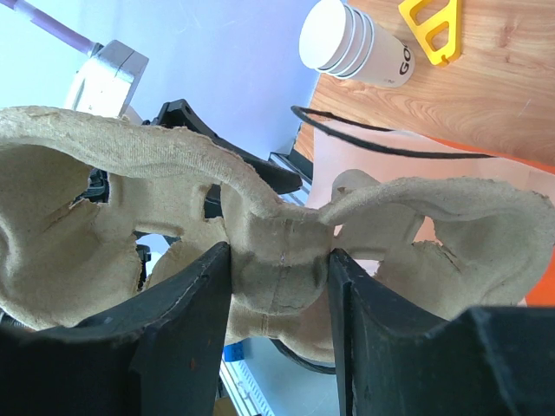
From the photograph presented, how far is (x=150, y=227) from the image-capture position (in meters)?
0.165

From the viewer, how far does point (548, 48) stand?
0.399 meters

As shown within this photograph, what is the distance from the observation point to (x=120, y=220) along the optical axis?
0.162m

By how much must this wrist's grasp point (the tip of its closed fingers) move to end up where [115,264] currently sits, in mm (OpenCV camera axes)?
(-70, 7, 12)

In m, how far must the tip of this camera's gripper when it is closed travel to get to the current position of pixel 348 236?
0.029

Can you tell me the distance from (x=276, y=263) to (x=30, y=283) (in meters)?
0.092

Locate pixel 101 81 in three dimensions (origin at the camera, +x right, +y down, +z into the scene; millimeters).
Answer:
(-100, -72, 214)

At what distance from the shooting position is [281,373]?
778 millimetres

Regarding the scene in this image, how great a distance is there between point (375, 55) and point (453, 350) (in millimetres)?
507

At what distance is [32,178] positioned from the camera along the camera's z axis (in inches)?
5.12

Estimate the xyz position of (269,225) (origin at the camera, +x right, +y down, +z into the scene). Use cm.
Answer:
(-0.3, 0.6, 12.7)

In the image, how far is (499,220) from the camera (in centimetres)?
13.6

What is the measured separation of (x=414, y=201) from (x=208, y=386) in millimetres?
89

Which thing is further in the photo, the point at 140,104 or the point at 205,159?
the point at 140,104

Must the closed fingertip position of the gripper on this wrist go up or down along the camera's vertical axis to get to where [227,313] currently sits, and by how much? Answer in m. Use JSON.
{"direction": "down", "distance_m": 0.020}

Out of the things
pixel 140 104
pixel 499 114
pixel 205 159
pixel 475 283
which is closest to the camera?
pixel 205 159

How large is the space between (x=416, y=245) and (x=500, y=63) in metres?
0.404

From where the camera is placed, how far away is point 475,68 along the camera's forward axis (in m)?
0.466

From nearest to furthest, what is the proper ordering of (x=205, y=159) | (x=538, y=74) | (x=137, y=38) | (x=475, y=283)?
(x=205, y=159) → (x=475, y=283) → (x=538, y=74) → (x=137, y=38)

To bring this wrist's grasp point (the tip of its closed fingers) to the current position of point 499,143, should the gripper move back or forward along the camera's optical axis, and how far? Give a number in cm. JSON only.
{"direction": "forward", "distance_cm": 28.9}

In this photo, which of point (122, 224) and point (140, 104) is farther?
point (140, 104)

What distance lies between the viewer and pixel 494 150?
0.444m

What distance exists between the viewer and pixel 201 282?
101mm

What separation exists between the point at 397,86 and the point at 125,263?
1.698 ft

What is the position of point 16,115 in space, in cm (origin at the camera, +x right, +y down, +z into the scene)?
(-7.3, -2.6, 10.6)

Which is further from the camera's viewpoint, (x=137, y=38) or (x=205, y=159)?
(x=137, y=38)

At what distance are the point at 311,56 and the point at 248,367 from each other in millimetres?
711
